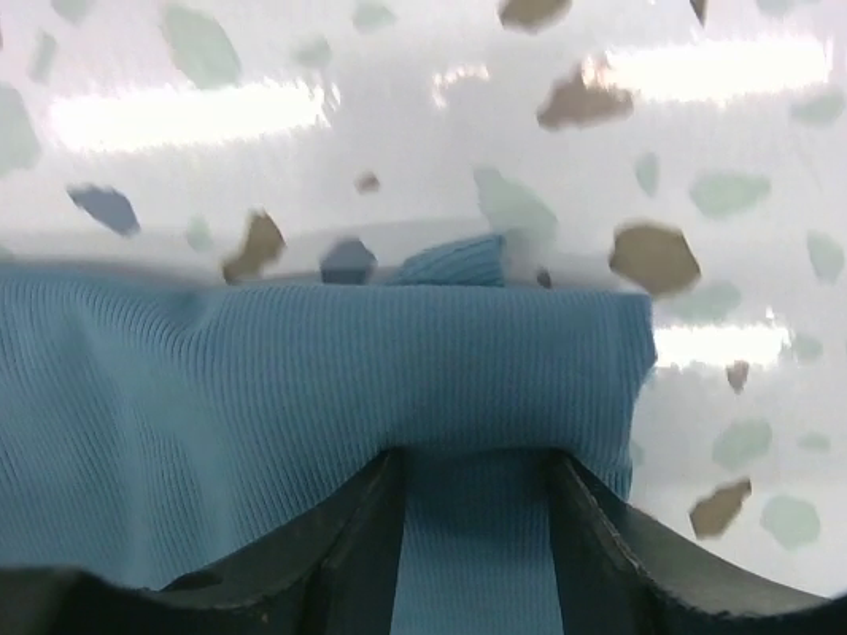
Input: For this frame, decide whether the end effector is aligned with the ribbed cloth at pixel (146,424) to within 4.5 centimeters. Yes or no?
Output: No.
Input: How far does the TCP still need to travel forward to reach the level of the ribbed cloth?
Output: 1.3 centimeters.
